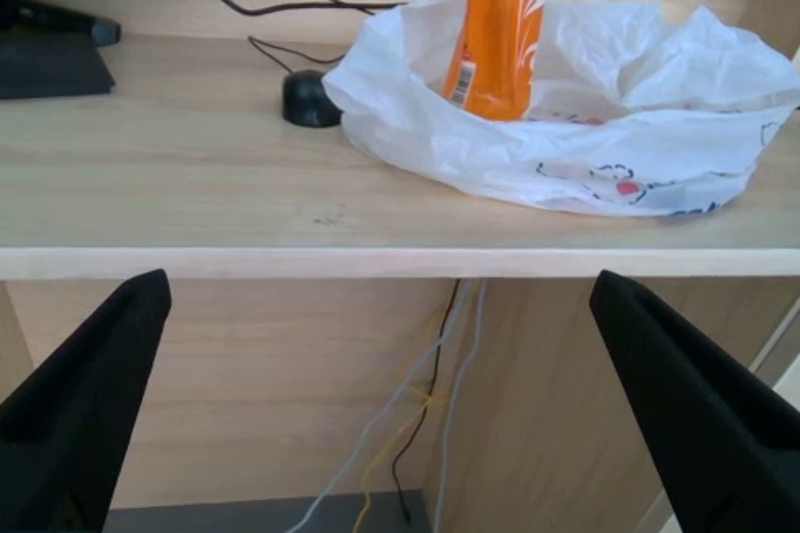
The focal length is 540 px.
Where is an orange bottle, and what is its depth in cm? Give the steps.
Location: (490, 67)
Opposite edges: (458, 51), (533, 62)
Apparent span = √((533 − 458)² + (62 − 51)²) = 76 px
Real span ≈ 5.6 cm
Depth = focal length × real span ÷ apparent span = 540 × 5.6 ÷ 76 = 39.8 cm
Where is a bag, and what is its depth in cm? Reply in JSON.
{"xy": [671, 163], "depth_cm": 32.9}
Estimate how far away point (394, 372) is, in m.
1.00
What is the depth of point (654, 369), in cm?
10.6
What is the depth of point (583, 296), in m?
0.61
